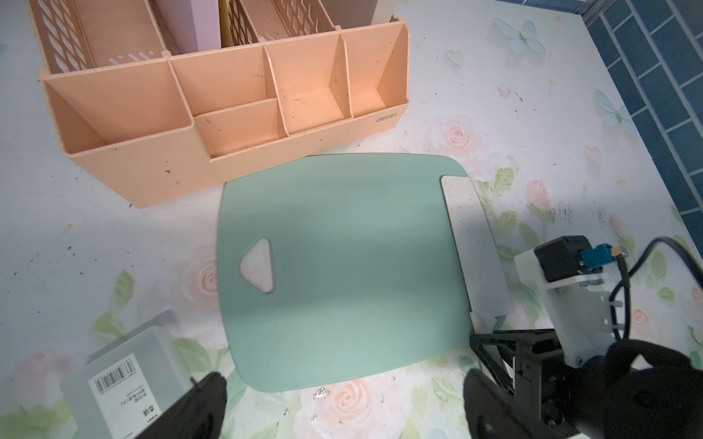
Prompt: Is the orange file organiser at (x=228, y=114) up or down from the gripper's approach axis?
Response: It's up in the gripper's frame.

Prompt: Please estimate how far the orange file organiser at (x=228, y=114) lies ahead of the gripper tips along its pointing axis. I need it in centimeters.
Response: Roughly 19.1 cm ahead of the tips.

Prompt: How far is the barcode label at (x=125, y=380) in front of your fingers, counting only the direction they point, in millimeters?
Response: Close to 62 mm.

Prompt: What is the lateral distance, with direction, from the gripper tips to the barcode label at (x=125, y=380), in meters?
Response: That's 0.178 m left.

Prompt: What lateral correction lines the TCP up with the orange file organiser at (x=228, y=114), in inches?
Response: Something like 4.4 in left.

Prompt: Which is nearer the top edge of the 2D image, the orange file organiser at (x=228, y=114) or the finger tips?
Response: The orange file organiser at (x=228, y=114) is nearer the top of the 2D image than the finger tips.

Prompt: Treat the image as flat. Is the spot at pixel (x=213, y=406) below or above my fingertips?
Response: In the image, the spot at pixel (x=213, y=406) is below the fingertips.

